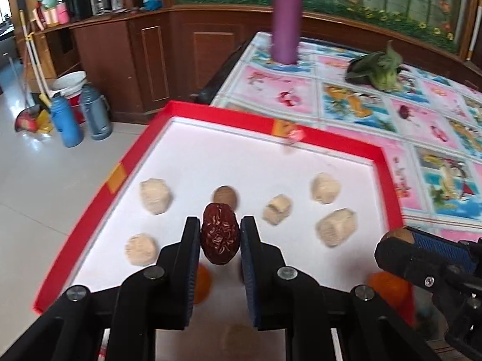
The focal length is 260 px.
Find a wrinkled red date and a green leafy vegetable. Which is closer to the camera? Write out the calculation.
Wrinkled red date: at (220, 239), depth ≈ 10.9 cm
Green leafy vegetable: at (379, 70), depth ≈ 39.8 cm
Compare the depths: 10.9 < 39.8
Answer: wrinkled red date
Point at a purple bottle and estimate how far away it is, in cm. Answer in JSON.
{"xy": [286, 13], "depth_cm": 42.4}
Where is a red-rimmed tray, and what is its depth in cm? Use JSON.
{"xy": [262, 128], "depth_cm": 28.4}
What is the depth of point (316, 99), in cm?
38.2
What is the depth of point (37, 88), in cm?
162.7
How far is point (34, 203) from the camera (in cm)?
113.8
